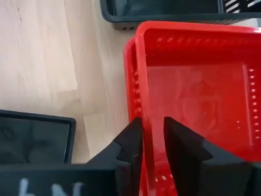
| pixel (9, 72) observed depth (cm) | 29 |
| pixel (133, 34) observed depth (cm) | 33 |
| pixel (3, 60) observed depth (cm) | 29 |
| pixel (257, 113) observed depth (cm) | 22 |
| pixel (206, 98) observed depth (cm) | 21 |
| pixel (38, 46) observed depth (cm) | 30 |
